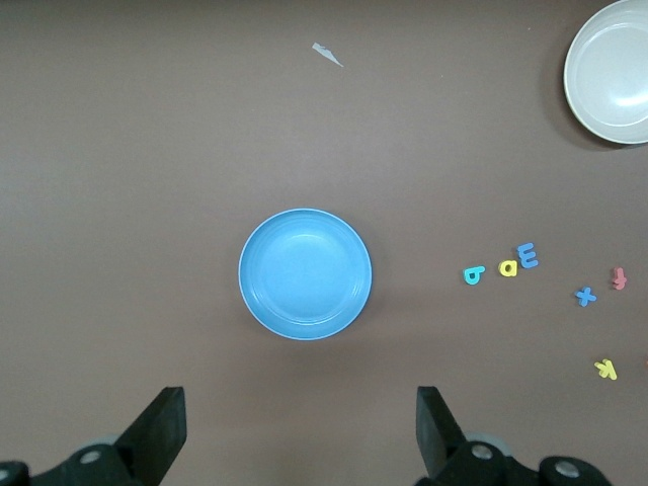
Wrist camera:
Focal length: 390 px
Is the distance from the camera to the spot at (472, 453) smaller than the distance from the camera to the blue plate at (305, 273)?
yep
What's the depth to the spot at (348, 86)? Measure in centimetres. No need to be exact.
58 cm
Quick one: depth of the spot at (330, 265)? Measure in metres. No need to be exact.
0.60 m
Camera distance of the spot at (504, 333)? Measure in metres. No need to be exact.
0.60 m
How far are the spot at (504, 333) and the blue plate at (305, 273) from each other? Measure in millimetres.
322 mm
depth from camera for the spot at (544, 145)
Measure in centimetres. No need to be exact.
58 cm
